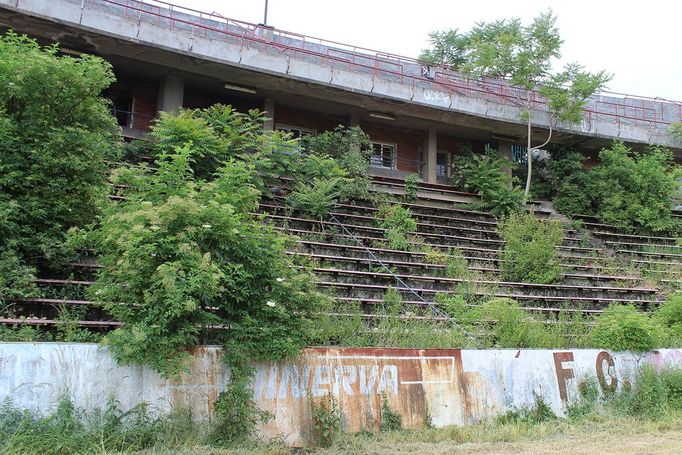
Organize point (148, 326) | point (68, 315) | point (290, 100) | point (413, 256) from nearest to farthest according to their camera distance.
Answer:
point (148, 326)
point (68, 315)
point (413, 256)
point (290, 100)

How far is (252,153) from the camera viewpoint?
19531 mm

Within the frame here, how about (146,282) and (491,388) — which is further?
(491,388)

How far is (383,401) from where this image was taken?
8297 millimetres

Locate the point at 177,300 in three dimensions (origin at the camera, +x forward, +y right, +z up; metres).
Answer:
(6.73, -1.96, -0.87)

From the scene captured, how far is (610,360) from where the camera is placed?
413 inches

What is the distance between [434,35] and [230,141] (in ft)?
92.2

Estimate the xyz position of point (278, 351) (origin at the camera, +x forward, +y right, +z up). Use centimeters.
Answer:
(746, -83, -165)

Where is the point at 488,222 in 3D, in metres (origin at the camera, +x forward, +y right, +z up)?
(20.61, 5.41, 0.18)

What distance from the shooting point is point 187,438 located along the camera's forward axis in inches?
266

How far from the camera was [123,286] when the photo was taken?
719 cm

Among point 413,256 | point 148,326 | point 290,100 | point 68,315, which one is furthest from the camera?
point 290,100

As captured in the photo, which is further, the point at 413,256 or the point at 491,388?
the point at 413,256

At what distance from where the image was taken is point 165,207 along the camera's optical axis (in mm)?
7203

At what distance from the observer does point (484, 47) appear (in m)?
23.6

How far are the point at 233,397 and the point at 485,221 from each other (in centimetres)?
1547

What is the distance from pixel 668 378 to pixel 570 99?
1630 cm

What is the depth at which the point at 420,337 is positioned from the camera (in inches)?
394

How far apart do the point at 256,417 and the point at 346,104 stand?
690 inches

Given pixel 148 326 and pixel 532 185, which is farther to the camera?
pixel 532 185

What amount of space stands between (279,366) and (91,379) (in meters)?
2.37

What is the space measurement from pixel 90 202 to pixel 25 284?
1.92m

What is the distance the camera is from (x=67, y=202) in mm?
9797
